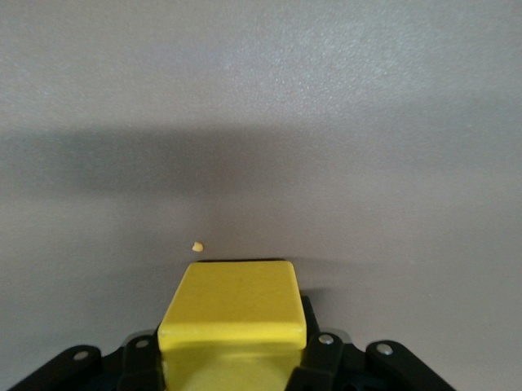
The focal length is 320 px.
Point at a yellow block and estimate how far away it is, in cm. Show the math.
Pixel: (232, 329)
Opposite edges: (160, 325), (305, 325)
Apparent size = 305 - 160 = 145 px
Real size: about 4.9 cm
Distance = focal length * real size / apparent size = 320 * 4.9 / 145 = 10.8 cm
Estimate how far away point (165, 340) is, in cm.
10.4
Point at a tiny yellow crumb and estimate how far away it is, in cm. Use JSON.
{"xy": [198, 248], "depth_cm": 14.3}
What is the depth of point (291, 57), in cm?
12.4
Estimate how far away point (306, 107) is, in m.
0.129
